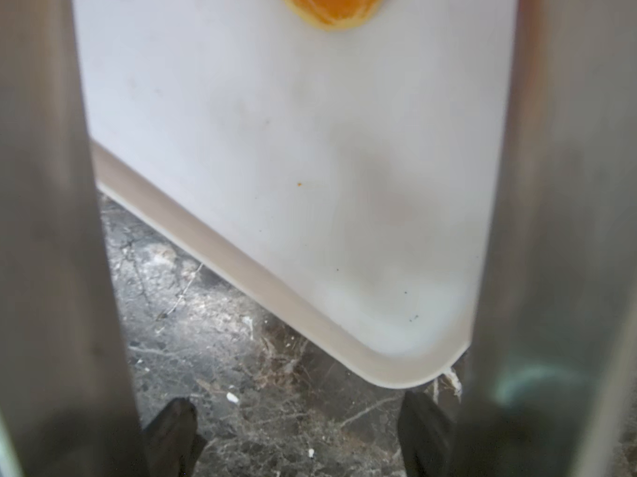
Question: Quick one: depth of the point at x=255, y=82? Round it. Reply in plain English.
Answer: Roughly 0.12 metres.

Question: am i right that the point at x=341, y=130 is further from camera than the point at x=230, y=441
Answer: no

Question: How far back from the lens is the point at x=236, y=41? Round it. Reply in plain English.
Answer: Estimated at 0.12 metres.

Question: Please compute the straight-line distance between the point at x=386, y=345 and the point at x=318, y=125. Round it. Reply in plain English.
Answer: approx 0.11 metres

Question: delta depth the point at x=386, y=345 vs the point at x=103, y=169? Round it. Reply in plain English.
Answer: Roughly 0.05 metres farther from the camera.

